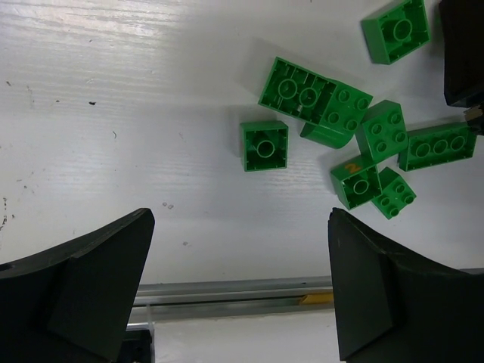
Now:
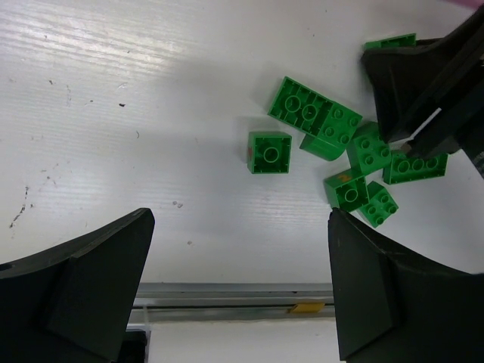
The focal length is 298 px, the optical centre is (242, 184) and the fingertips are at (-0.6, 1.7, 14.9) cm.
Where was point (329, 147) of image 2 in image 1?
[334, 134]
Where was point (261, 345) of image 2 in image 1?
[269, 338]
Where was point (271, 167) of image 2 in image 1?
[267, 162]
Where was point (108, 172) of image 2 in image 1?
[88, 176]
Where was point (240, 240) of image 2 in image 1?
[240, 238]
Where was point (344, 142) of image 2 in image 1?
[351, 128]
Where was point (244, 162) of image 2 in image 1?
[237, 156]
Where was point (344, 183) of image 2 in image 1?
[352, 174]
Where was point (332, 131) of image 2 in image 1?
[336, 116]
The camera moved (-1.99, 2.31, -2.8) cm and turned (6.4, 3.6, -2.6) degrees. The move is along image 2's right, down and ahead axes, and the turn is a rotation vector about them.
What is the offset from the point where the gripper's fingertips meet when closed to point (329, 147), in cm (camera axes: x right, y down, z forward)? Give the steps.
In image 1: (334, 134)
Lens distortion: small
With the camera's turn undone = (334, 134) rotated by (-6.4, -3.6, 2.6) degrees = (314, 172)
Disparity in y = 172 − 147 = 25 px
Pixels from centre = 172 − 184 = -12 px
Depth = (focal length × move down − pixels from centre × move ahead) ÷ disparity = (298 × 2.31 − (-12) × (-2.8)) ÷ 25 = (688.38 − 33.6) ÷ 25 = 654.78 ÷ 25 = 26.2 cm
Right of the camera = (x − centre x) × depth ÷ focal length = (329 − 242) × 26.2 ÷ 298 = 7.6 cm
Down from the camera = (y − centre y) × depth ÷ focal length = (147 − 184) × 26.2 ÷ 298 = -3.3 cm
Offset = (right, down, depth) − fingertips = (7.6, -3.3, 26.2) − (-0.6, 1.7, 14.9) = (8.2, -5.0, 11.3) cm
Between the fingers? no
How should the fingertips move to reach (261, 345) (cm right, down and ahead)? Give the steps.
In image 1: (269, 338)
Lens distortion: small
With the camera's turn undone = (269, 338) rotated by (-6.4, -3.6, 2.6) degrees = (243, 383)
Disparity in y = 383 − 345 = 38 px
Pixels from centre = 383 − 184 = 199 px
Depth = (focal length × move down − pixels from centre × move ahead) ÷ disparity = (298 × 2.31 − 199 × (-2.8)) ÷ 38 = (688.38 − (-557.2)) ÷ 38 = 1245.58 ÷ 38 = 32.8 cm
Right of the camera ≈ 2.1 cm
Down from the camera ≈ 18.0 cm
Offset = (right, down, depth) − fingertips = (2.1, 18.0, 32.8) − (-0.6, 1.7, 14.9) = (2.7, 16.3, 17.9) cm
Between the fingers? no
